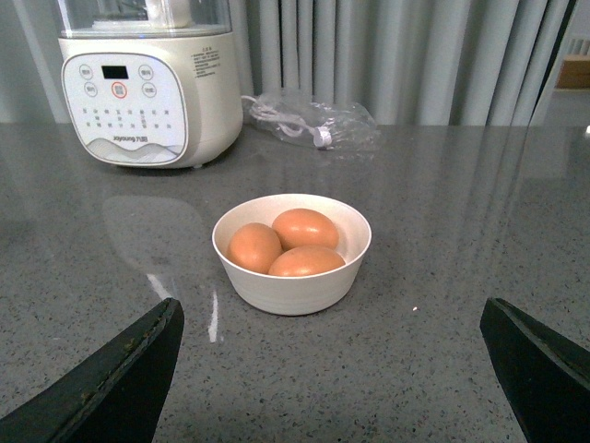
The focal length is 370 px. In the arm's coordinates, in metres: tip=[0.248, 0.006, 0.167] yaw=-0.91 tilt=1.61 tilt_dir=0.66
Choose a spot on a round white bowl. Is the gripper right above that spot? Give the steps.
Round white bowl: pixel (292, 291)
Spot straight below the gripper: below the picture
Gap right in the picture ≈ -0.013 m
Gap up in the picture ≈ 0.113 m
Picture right, in the arm's axes = (cos(yaw), sin(yaw)) = (cos(-0.91), sin(-0.91)) = (0.614, -0.790)
Picture up, in the arm's axes = (-sin(yaw), cos(yaw)) = (0.790, 0.614)
Move = gap right × picture right + gap up × picture up = -0.013 × (0.614, -0.790) + 0.113 × (0.790, 0.614) = (0.081, 0.080) m
Goal = tip + move = (0.248, 0.006) + (0.081, 0.080) = (0.329, 0.086) m
Length of the move = √(0.081² + 0.080²) = 0.114 m
Lined up (within 0.02 m)? 0.114 ≥ 0.02, so no
